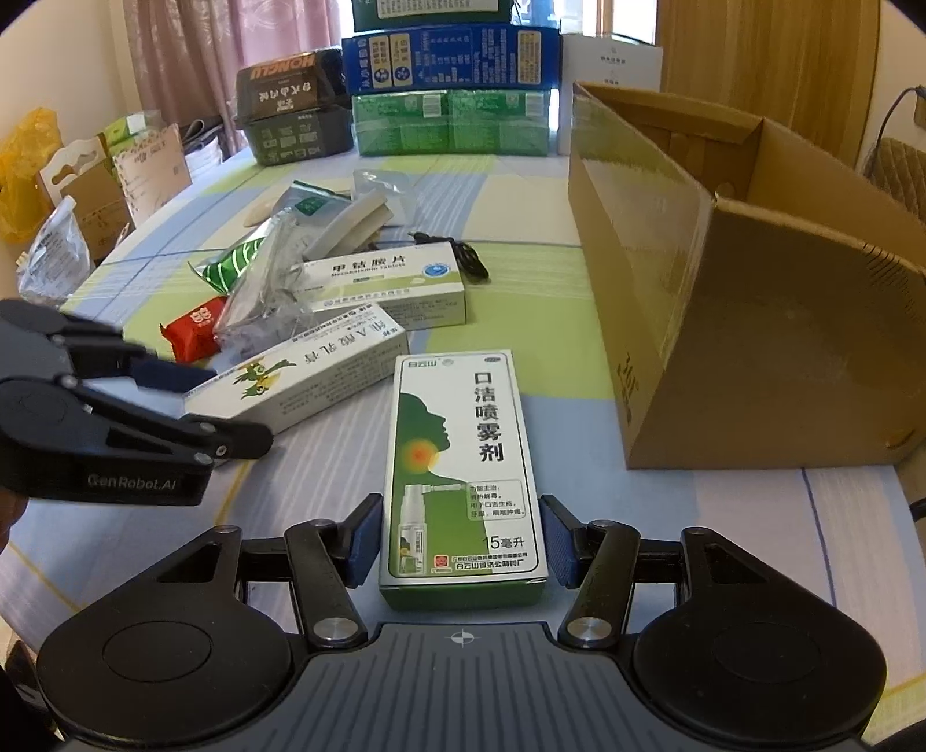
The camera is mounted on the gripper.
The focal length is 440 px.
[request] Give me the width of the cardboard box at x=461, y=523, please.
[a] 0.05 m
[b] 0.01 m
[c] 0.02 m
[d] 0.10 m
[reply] [a]
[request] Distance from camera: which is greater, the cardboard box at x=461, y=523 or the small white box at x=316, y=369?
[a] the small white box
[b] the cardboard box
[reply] [a]
